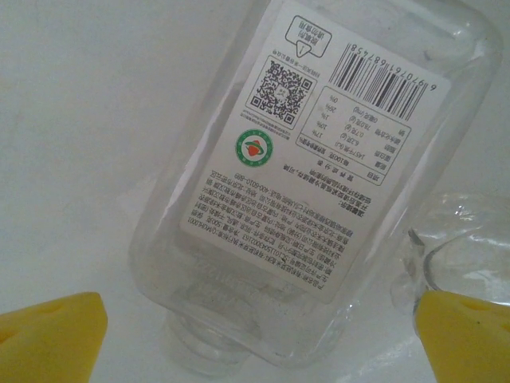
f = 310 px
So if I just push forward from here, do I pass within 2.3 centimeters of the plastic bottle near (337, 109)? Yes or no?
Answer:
no
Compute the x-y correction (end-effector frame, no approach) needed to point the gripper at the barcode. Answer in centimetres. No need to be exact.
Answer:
4 to the right, 6 up
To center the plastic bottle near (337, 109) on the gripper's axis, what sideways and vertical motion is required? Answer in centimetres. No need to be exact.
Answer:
3 to the right, 5 up
